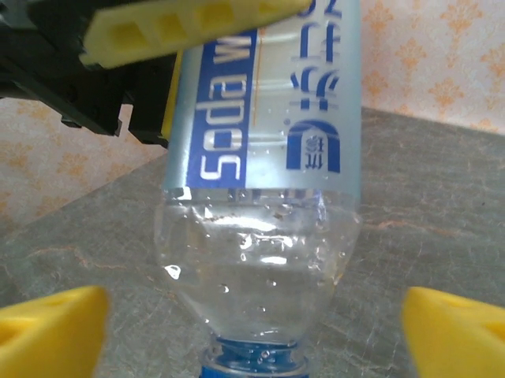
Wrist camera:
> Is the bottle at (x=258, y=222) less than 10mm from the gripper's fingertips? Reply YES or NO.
NO.
